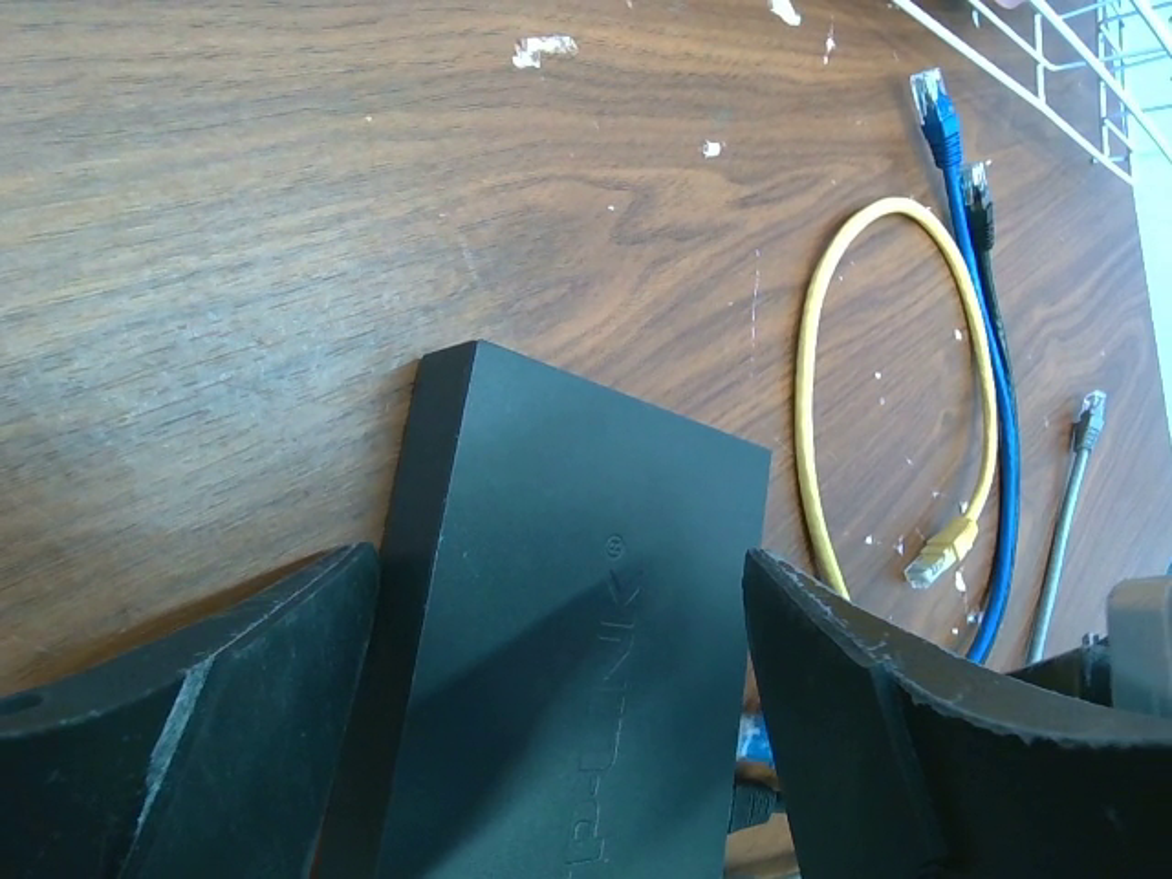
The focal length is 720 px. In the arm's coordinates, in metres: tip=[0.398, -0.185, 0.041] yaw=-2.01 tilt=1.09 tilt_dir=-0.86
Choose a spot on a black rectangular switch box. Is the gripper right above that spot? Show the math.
Black rectangular switch box: pixel (542, 724)
Spot straight below the gripper: (557, 563)
Error right in the picture ≈ -0.003 m
Error up in the picture ≈ -0.032 m
Picture right, in the arm's axes = (cos(yaw), sin(yaw)) = (cos(-2.01), sin(-2.01)) = (-0.425, -0.905)
Picture up, in the arm's axes = (-sin(yaw), cos(yaw)) = (0.905, -0.425)
Move = error right × picture right + error up × picture up = -0.003 × (-0.425, -0.905) + (-0.032) × (0.905, -0.425) = (-0.028, 0.016) m
Goal = tip + move = (0.398, -0.185) + (-0.028, 0.016) = (0.370, -0.169) m
Length of the move = √((-0.028)² + 0.016²) = 0.032 m
Lined up (within 0.02 m)? 0.032 ≥ 0.02, so no
